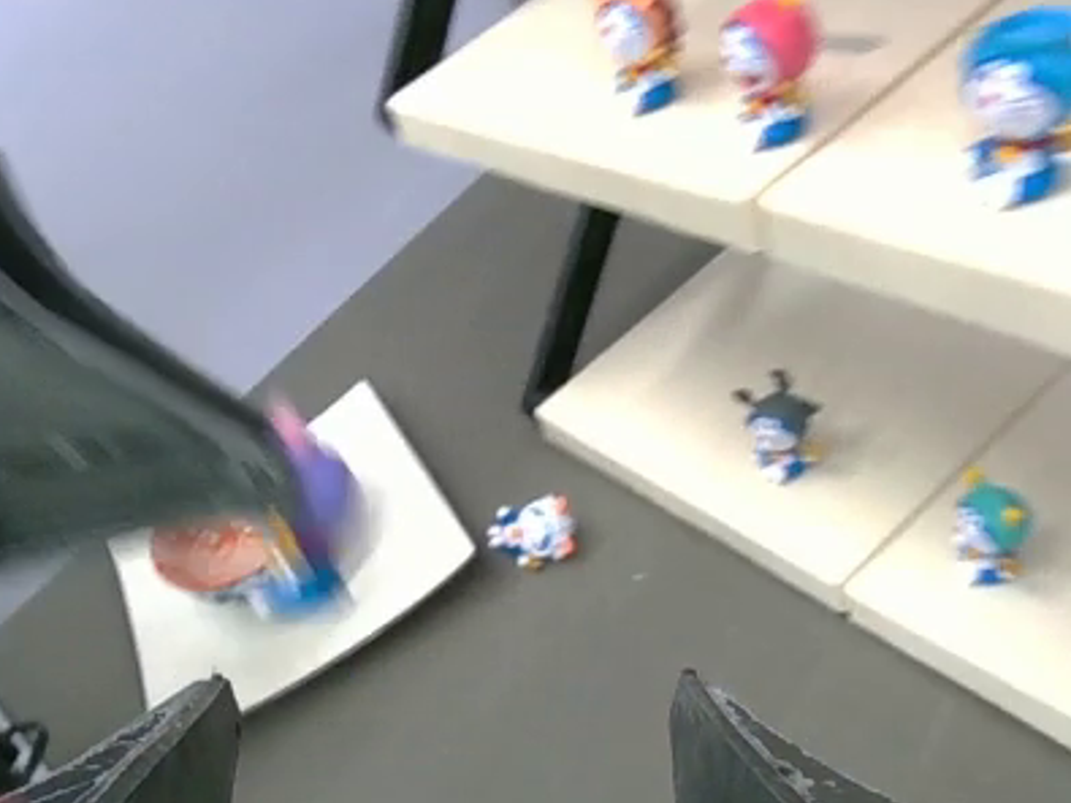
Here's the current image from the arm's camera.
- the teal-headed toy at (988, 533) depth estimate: 42.7 cm
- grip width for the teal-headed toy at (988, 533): 2.9 cm
